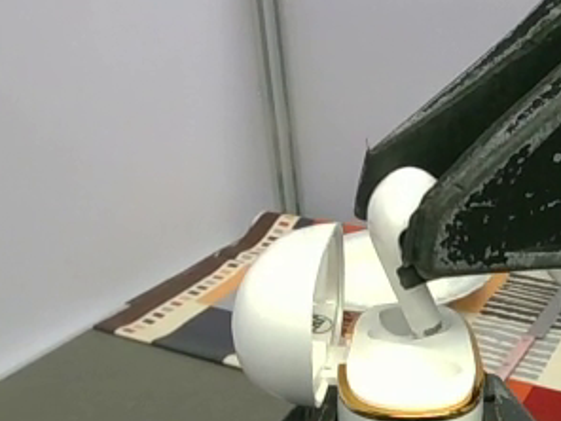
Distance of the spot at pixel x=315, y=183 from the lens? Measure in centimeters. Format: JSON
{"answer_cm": 107}

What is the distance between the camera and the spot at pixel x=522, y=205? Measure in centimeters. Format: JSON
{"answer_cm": 12}

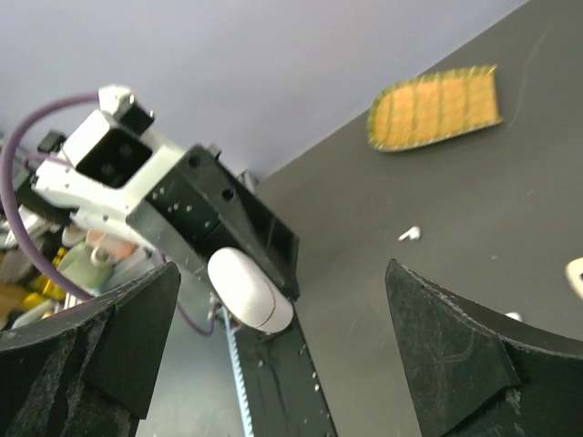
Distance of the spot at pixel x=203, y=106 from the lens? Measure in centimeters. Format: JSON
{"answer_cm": 69}

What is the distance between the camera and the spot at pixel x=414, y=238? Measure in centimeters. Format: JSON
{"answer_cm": 53}

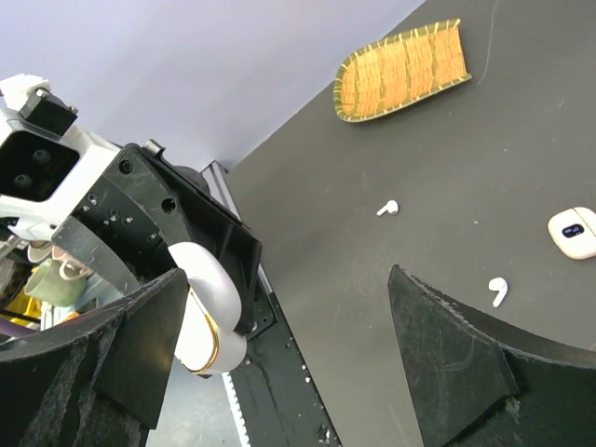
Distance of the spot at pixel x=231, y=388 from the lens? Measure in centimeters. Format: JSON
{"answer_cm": 53}

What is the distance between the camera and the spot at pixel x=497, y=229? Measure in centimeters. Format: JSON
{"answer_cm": 43}

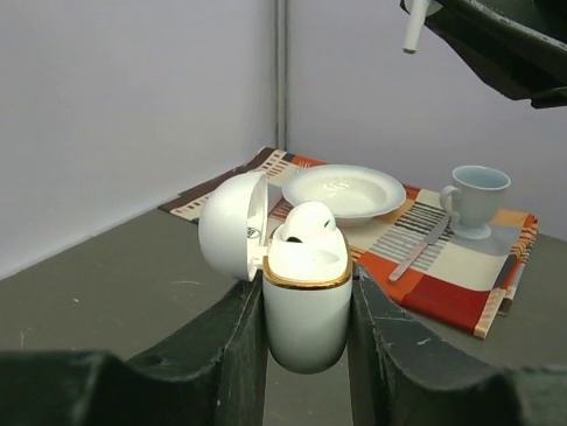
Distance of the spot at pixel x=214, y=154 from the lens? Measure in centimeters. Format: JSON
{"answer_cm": 92}

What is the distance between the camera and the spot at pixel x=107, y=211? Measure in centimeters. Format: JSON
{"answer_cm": 77}

